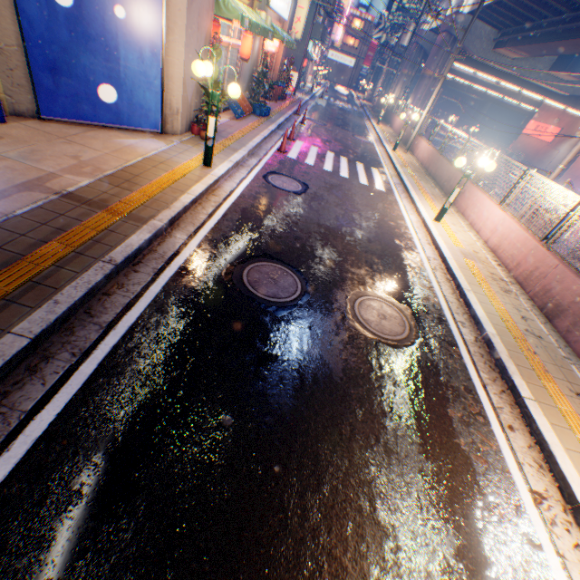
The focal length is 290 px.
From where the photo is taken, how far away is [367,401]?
12.4 ft

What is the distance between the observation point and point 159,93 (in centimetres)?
755

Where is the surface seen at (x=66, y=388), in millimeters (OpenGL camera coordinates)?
(-2195, -966, -2850)

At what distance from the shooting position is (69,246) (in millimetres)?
3984

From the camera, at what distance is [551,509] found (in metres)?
3.36

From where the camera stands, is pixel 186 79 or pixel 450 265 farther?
pixel 186 79

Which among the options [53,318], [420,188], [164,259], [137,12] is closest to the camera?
[53,318]

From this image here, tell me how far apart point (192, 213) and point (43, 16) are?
15.5 feet

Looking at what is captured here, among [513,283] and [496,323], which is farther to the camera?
[513,283]

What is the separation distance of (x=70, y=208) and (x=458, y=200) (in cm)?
1273

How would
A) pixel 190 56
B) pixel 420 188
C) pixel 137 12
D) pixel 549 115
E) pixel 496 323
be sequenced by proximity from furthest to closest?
pixel 549 115
pixel 420 188
pixel 190 56
pixel 137 12
pixel 496 323

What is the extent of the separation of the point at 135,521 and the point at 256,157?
9.97 m

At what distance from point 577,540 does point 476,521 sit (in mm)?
1253

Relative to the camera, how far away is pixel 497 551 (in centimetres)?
288

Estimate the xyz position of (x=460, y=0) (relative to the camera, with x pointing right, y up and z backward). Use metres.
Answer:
(15.89, 26.93, -26.97)

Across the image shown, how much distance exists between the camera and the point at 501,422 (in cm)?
414

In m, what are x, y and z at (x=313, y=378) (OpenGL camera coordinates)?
(0.30, -1.15, -3.79)

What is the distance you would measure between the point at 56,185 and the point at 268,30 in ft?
36.5

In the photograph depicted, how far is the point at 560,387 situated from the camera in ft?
15.9

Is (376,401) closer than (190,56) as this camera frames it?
Yes

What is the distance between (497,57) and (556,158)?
532 inches

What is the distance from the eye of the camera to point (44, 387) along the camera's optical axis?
2791mm

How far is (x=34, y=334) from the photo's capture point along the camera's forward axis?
2.94 meters
